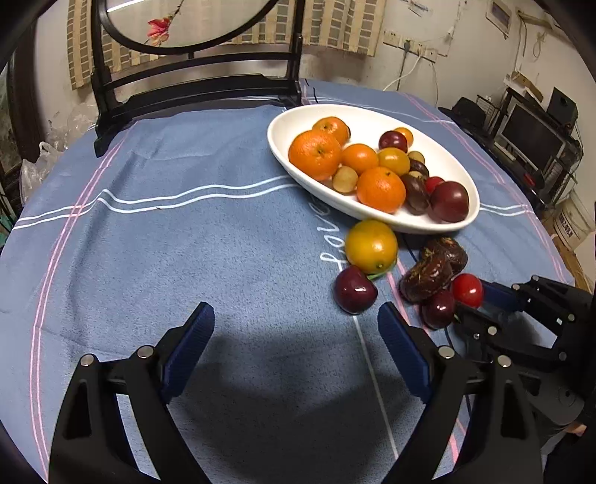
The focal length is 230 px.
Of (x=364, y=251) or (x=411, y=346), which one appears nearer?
(x=411, y=346)

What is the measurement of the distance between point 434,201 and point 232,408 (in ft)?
0.729

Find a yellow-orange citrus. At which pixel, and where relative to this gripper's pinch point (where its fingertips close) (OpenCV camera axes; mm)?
[370,246], offset (48, -34, 11)

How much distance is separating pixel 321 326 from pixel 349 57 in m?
1.156

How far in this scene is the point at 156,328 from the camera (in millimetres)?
122

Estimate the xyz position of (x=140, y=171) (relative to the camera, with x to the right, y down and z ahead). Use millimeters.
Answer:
(-184, -88, 216)

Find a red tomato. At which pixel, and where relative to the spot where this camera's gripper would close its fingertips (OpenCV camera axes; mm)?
(467, 290), offset (129, 0, 3)

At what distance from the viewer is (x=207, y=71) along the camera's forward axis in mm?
748

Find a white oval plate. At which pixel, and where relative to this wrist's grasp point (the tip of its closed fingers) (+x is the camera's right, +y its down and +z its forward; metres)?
(274, 139), offset (-0.021, -0.142, 0.084)

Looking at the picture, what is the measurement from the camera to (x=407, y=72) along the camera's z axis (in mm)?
824

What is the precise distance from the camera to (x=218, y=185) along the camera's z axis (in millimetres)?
207

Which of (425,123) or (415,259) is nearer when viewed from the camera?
(415,259)

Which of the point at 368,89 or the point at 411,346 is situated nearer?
the point at 411,346

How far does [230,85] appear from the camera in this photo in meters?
0.302

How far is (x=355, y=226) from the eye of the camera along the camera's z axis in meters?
0.156

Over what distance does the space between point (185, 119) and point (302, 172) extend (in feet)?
0.901

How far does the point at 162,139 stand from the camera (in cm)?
26.3

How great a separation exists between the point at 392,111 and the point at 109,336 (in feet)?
1.941

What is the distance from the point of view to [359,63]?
808 mm

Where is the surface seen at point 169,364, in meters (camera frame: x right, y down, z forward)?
(-0.044, 0.042, 0.063)

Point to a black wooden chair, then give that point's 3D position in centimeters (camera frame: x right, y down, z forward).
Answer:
(193, 89), at (-17.0, -25.9, 29.1)
